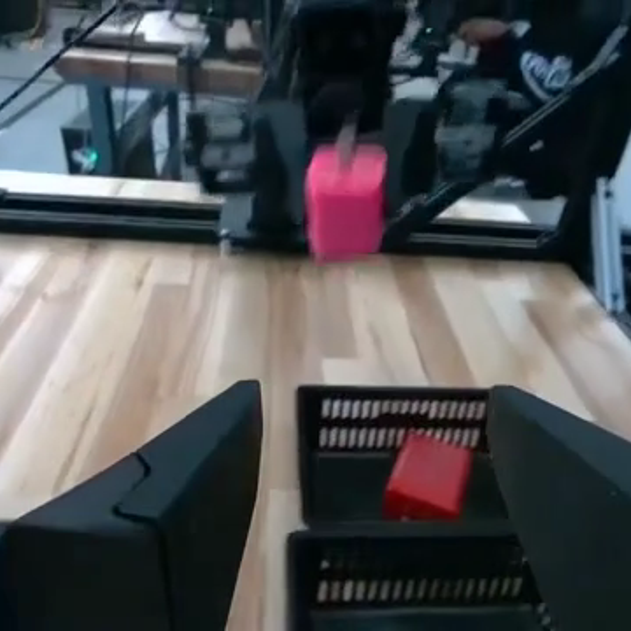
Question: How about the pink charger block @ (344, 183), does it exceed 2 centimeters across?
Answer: Yes

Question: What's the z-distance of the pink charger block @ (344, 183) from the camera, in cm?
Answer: It's 25.4 centimeters away.

